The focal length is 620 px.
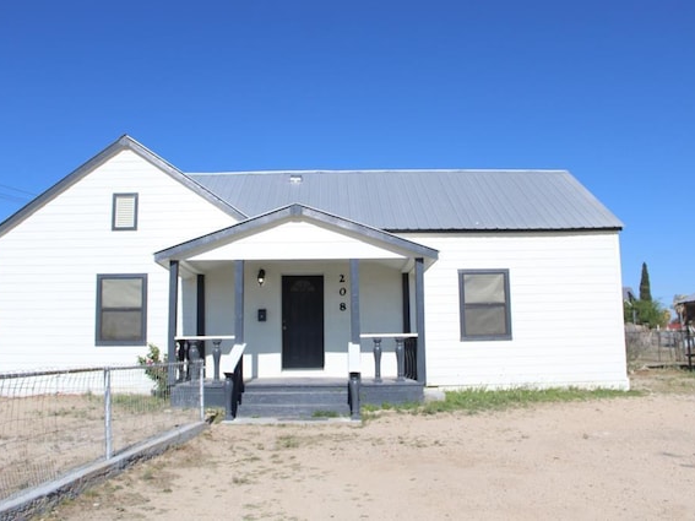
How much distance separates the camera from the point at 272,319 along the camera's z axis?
42.8 ft

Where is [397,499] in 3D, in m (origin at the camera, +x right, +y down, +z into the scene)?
(0.46, 2.18, 5.70)

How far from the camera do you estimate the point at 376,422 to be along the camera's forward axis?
32.4 ft

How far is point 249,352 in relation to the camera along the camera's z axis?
12906 millimetres

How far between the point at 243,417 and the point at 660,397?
8311mm

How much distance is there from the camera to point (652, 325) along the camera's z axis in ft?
138

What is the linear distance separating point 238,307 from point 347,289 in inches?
114

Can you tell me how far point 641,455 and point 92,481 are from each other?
20.0 feet

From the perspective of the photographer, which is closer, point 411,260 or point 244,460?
point 244,460

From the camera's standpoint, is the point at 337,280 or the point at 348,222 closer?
the point at 348,222

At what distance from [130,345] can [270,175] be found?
6.13m

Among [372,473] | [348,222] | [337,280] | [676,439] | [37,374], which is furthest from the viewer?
[337,280]

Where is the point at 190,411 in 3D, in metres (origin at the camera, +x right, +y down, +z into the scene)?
(-2.45, 2.35, 9.71)

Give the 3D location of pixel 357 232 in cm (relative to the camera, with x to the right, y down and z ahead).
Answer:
(18, -51, 1133)

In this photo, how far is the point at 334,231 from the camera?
1137 centimetres

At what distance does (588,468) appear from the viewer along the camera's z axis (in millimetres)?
6763

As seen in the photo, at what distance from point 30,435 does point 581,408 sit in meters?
8.74

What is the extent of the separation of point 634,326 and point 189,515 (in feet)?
111

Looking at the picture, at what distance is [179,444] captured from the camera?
8.04m

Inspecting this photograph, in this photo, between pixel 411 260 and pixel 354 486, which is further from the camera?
pixel 411 260

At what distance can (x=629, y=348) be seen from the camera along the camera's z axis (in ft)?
73.5

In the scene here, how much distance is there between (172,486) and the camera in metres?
6.20

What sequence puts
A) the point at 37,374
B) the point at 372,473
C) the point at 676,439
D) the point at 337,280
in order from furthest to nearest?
the point at 337,280, the point at 676,439, the point at 372,473, the point at 37,374
